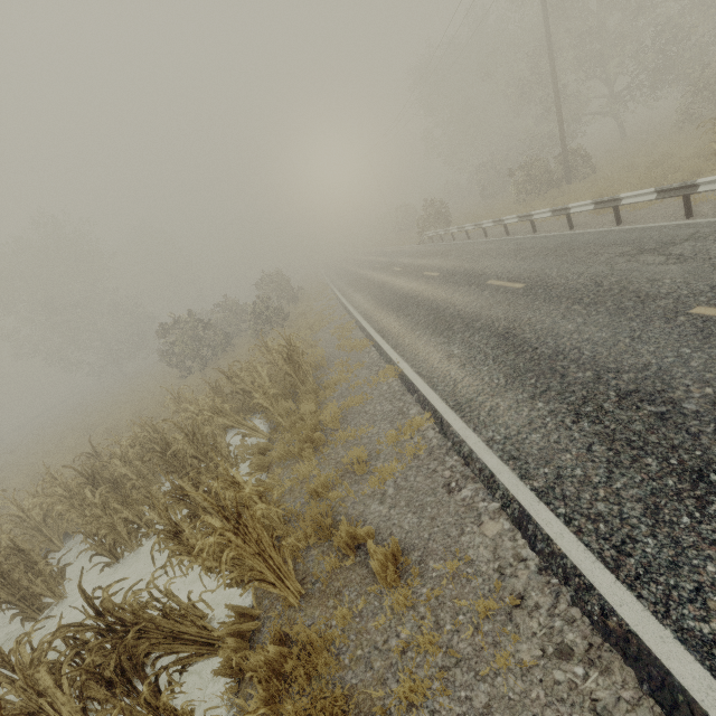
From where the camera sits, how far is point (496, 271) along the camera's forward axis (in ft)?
36.7

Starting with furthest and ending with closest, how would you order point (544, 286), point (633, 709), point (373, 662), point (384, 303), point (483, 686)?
1. point (384, 303)
2. point (544, 286)
3. point (373, 662)
4. point (483, 686)
5. point (633, 709)

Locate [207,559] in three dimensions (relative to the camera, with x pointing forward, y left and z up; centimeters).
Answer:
(472, 198, -266)

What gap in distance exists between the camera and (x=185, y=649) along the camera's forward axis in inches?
163

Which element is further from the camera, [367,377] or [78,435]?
[78,435]

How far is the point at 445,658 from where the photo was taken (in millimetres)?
2959

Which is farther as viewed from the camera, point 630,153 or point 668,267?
point 630,153

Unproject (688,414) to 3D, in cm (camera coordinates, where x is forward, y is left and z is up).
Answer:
(364, -336, -57)

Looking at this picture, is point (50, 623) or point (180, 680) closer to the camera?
point (180, 680)

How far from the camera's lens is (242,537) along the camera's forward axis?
3715mm

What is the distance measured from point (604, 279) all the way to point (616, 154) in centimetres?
2080

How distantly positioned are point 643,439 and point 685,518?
0.95 metres

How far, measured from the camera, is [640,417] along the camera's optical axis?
12.7ft

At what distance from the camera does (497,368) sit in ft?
20.2

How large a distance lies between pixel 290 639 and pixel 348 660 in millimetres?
785

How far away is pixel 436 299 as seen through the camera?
11.5m

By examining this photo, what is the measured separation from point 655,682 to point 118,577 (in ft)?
28.5

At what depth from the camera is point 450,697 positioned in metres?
2.72

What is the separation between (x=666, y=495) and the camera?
3086 mm

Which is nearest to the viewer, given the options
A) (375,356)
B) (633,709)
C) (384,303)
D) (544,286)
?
(633,709)

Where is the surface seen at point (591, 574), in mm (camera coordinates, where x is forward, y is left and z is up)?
(2873, -1872, -1737)
